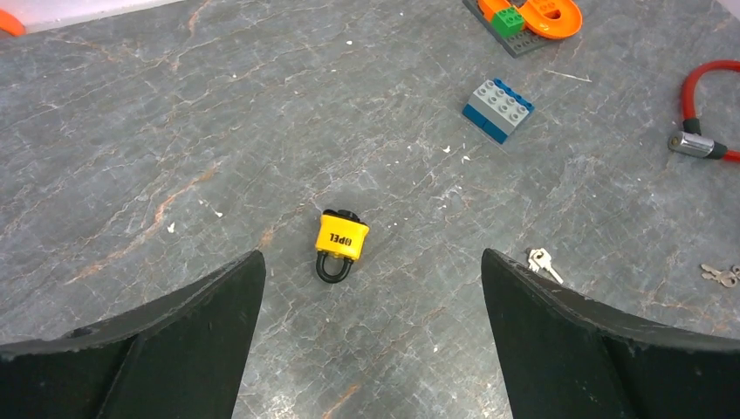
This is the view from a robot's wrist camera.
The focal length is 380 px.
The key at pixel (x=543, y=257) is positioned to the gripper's right.
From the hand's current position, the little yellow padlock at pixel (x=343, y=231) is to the left.
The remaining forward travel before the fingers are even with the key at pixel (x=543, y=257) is 5.4 in.
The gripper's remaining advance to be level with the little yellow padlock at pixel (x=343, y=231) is 5.4 in.
